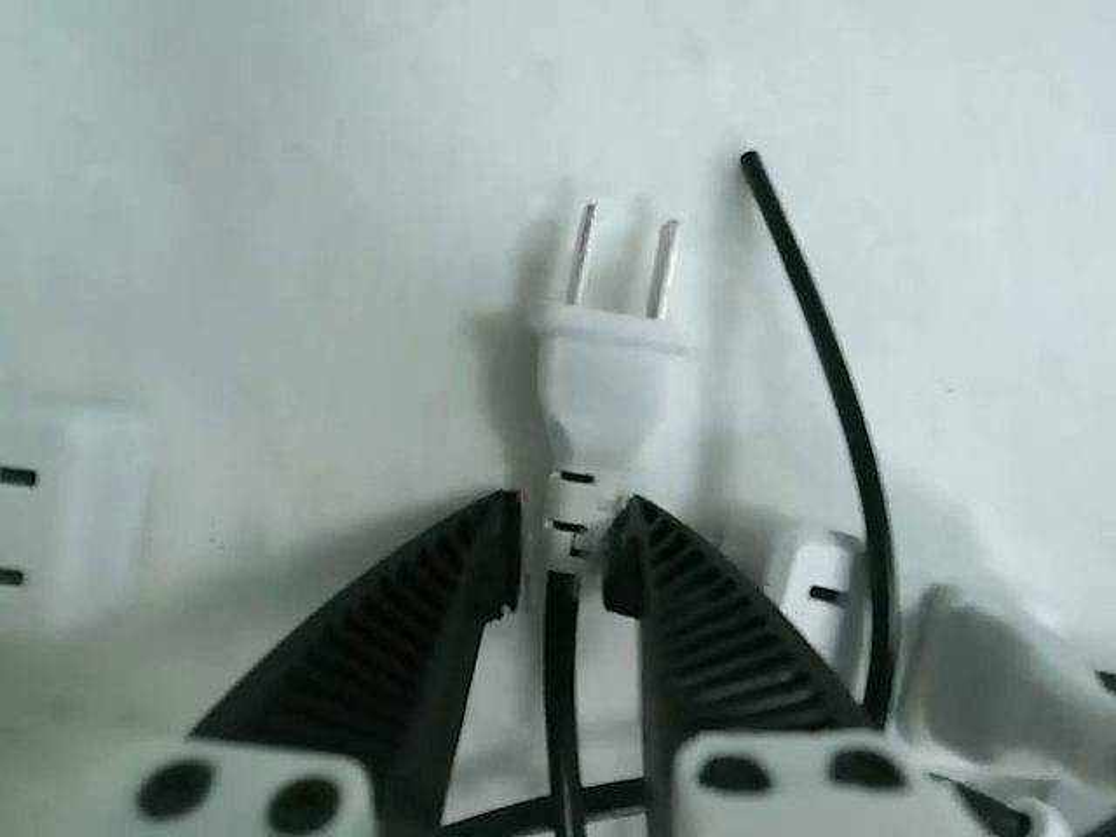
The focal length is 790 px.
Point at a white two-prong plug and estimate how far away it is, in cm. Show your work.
Pixel: (605, 361)
Edges: (541, 390), (666, 387)
Apparent size = sqrt((666 - 541)^2 + (390 - 387)^2) = 125 px
Real size: about 1.9 cm
Distance = focal length * real size / apparent size = 790 * 1.9 / 125 = 12.0 cm
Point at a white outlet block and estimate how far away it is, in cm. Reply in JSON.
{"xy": [75, 461], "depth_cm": 10.4}
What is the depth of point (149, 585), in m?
0.115
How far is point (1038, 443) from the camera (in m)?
0.132
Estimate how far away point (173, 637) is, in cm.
11.4
